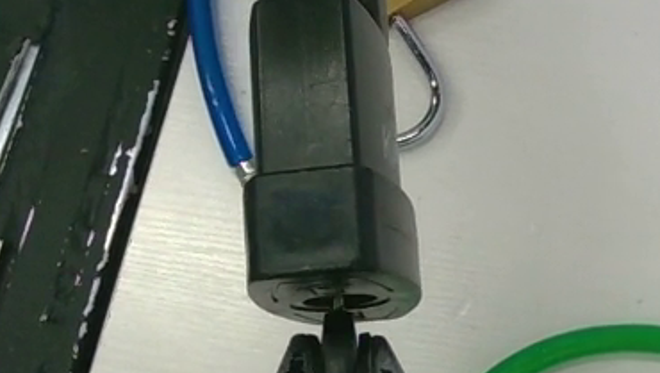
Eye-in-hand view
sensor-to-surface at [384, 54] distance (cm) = 13.7
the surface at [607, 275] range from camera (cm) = 33.1
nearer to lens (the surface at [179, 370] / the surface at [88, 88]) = surface at [179, 370]
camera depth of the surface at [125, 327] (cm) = 33.1
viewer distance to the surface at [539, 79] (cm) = 37.0
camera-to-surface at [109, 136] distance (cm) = 36.4
